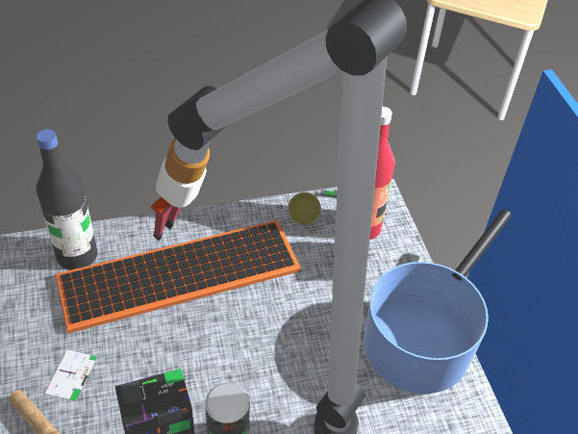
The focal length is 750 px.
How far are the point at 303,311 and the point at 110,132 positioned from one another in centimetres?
175.4

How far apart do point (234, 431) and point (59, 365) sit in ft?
1.157

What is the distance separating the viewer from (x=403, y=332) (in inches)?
53.02

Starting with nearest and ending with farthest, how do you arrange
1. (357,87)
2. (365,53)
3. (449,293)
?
1. (365,53)
2. (357,87)
3. (449,293)

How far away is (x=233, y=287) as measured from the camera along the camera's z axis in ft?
4.570

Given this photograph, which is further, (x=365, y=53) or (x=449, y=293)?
(x=449, y=293)

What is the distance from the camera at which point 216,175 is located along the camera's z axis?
2768 mm

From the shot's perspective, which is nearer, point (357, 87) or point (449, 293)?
point (357, 87)

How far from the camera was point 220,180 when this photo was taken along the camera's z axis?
2.752m

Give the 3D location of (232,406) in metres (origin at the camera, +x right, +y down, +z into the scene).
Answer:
(-0.084, 0.279, 1.106)

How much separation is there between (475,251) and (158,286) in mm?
578

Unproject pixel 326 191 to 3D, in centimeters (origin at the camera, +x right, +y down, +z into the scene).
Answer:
(7.9, -5.4, 156.6)

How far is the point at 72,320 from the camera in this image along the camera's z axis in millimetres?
1319

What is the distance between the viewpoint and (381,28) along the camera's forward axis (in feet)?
2.164

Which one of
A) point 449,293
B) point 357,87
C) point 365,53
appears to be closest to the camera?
point 365,53

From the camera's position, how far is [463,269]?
4.285 ft

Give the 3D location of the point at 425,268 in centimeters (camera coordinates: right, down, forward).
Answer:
(24.4, 9.3, 132.5)

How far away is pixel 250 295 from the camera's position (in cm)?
139.2

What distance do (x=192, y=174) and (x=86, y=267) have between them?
53.7 centimetres

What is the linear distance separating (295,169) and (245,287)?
56.72 inches

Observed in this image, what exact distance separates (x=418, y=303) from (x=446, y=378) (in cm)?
18.7

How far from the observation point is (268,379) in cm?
127.6
